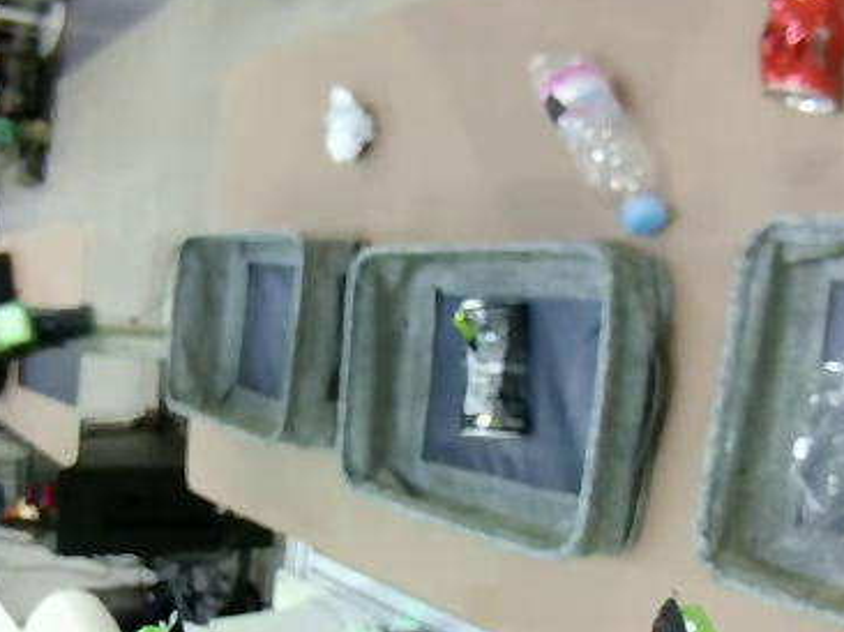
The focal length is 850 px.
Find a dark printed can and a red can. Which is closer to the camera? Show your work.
Dark printed can: pixel (490, 326), depth ≈ 67.7 cm
Red can: pixel (812, 3), depth ≈ 43.5 cm
Comparison: 43.5 < 67.7
Answer: red can
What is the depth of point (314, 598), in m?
1.179
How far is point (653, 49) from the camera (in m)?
0.587
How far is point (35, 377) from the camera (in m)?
2.220
